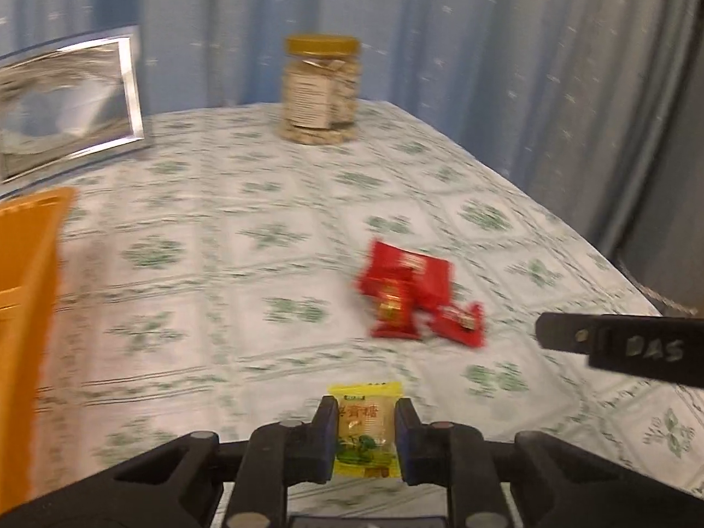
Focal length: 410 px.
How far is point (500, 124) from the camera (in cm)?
82.3
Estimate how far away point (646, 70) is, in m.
0.807
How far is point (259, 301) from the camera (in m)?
0.258
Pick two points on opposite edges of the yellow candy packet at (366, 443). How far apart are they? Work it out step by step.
Real size ≈ 3.4 cm
Opposite edges: (365, 383), (368, 478)
Size in pixels = √((368 - 365)² + (478 - 383)²) = 95 px
